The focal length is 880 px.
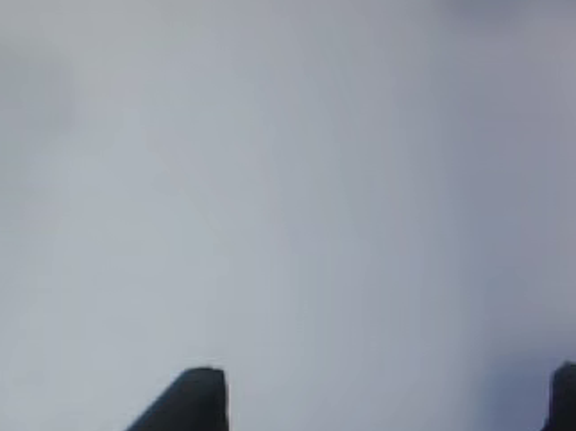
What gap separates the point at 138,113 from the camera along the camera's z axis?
1.039ft

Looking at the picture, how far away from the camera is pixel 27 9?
31.3 cm

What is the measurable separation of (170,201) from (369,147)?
74 mm

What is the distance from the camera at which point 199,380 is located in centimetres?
11.6

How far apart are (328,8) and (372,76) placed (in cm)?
2.9

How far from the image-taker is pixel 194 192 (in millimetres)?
320

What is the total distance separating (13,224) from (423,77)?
15.4 cm

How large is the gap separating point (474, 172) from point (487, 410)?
9.0 centimetres

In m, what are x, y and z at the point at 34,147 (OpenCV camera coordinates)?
(-0.088, -0.024, 0.319)

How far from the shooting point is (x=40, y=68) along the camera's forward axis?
316mm

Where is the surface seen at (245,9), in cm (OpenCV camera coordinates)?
(-1.5, -7.2, 31.1)

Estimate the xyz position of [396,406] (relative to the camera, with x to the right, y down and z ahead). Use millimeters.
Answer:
(41, 72, 328)

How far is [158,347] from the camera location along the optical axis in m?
0.33

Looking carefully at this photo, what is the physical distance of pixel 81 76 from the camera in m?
0.32

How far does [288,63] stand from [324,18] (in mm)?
20

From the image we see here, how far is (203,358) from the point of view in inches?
12.91

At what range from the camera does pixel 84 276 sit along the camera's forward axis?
32.5 centimetres

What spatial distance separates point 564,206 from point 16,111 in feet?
0.65
